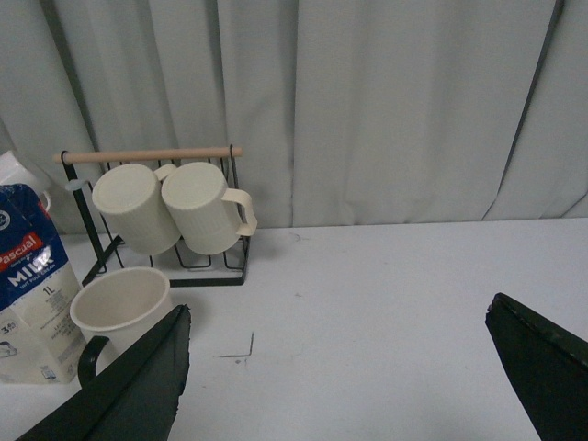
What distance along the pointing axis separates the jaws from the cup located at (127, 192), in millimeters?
Roughly 306 mm ahead of the tips.

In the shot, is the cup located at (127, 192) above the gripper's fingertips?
Yes.

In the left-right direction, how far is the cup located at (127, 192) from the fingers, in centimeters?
For the cup located at (127, 192): 20.2 cm to the left.

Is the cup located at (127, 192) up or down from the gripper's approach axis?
For pointing at the cup located at (127, 192), the required vertical shift in the gripper's own frame is down.

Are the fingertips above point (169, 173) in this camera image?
No.

